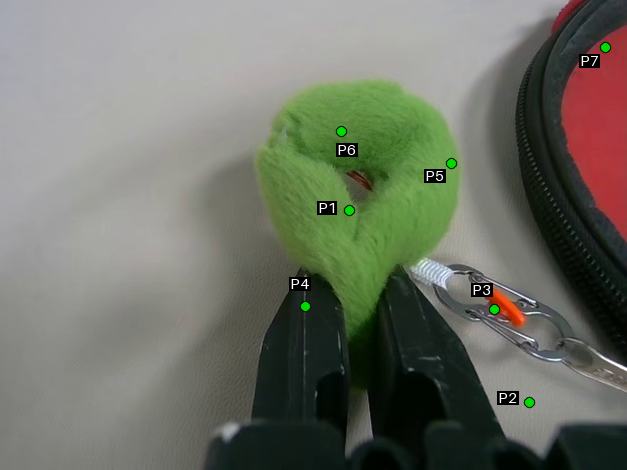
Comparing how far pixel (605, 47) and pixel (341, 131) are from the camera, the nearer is pixel (341, 131).
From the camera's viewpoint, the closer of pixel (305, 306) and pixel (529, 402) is pixel (305, 306).
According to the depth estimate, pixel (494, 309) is 3.9 inches from the camera.
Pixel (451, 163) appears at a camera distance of 3.4 inches.
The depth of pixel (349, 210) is 3.1 inches.
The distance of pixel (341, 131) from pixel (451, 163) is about 1.0 inches.
